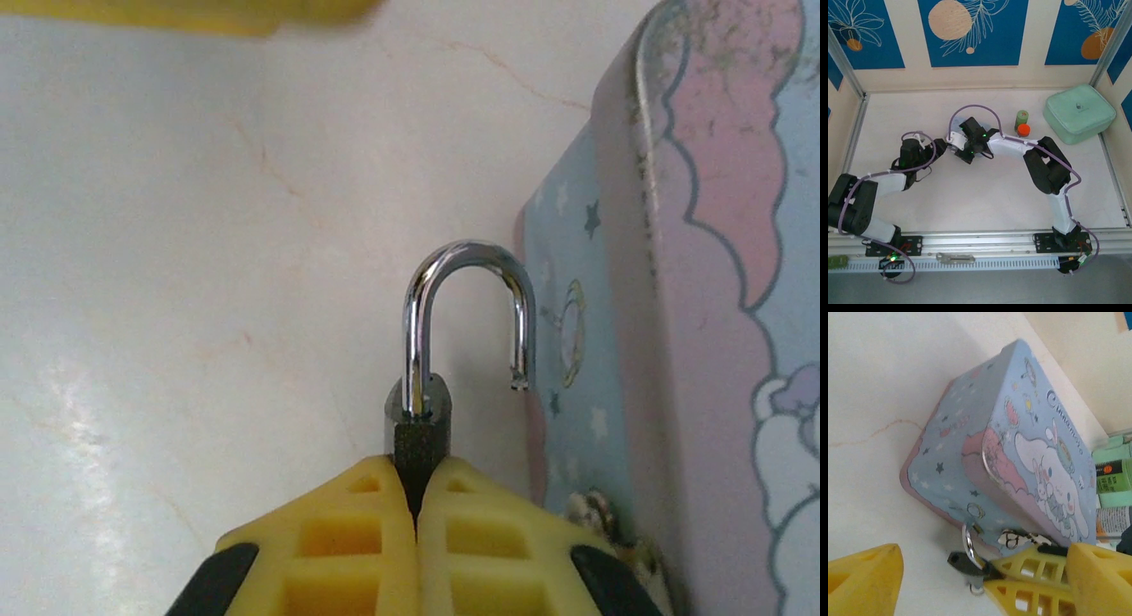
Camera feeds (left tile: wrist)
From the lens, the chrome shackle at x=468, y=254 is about 0.091 meters away.
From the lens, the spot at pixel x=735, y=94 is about 0.068 meters away.
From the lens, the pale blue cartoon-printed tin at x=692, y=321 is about 0.062 meters away.
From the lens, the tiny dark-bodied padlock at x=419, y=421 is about 0.090 meters away.
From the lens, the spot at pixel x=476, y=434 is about 0.133 meters away.
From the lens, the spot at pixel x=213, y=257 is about 0.137 meters away.
